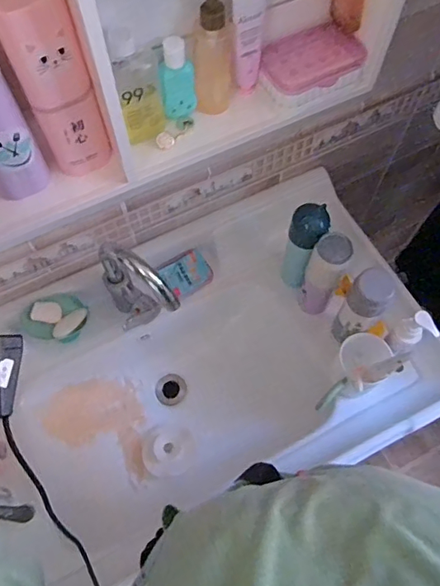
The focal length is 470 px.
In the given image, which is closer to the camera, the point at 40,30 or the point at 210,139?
the point at 40,30

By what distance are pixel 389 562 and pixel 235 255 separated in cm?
63.1

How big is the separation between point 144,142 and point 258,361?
1.499ft

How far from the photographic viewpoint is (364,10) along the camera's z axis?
54.2cm

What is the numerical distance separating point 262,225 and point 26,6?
59.1cm

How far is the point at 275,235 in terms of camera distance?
91.6 cm

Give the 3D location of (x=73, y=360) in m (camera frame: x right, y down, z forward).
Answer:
(-0.280, 0.129, 0.908)

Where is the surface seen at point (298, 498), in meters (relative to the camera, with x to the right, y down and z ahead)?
(0.058, 0.152, 0.357)

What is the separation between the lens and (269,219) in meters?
0.912

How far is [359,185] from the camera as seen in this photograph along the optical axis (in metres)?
1.192

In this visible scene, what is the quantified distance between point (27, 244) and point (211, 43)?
1.308 ft

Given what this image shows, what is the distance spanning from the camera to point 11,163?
487 mm

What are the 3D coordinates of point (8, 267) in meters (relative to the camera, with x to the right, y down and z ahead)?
(-0.331, -0.041, 0.735)

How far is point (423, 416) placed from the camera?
30.15 inches

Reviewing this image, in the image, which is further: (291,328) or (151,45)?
(291,328)

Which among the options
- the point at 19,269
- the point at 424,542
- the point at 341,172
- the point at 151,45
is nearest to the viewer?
the point at 424,542

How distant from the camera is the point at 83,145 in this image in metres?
0.510

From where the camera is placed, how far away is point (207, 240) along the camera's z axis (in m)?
0.883

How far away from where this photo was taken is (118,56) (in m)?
0.469

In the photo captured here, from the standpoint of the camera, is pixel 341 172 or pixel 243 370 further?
pixel 341 172

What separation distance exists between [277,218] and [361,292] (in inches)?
11.74

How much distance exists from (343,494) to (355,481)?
0.068 feet

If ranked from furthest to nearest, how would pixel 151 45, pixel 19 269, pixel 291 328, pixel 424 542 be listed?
1. pixel 291 328
2. pixel 19 269
3. pixel 151 45
4. pixel 424 542
